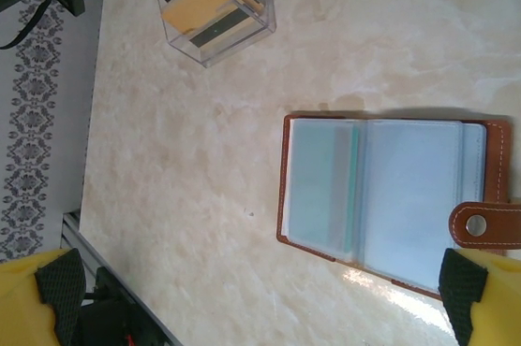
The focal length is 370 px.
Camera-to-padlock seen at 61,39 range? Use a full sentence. I'd need a view that shows the padlock, and this one doesn't.
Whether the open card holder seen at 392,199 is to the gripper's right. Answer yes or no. yes
